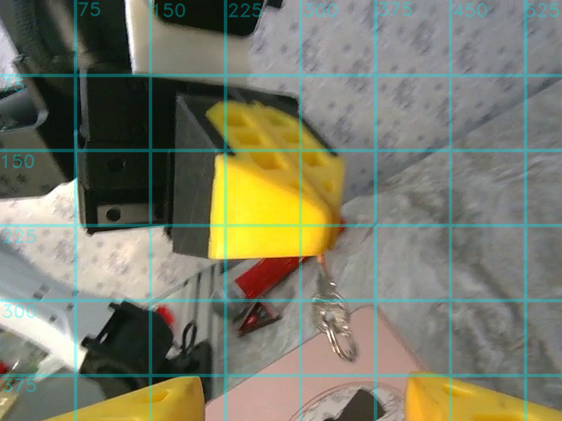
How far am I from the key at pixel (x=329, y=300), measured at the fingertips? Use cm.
3.7 cm.
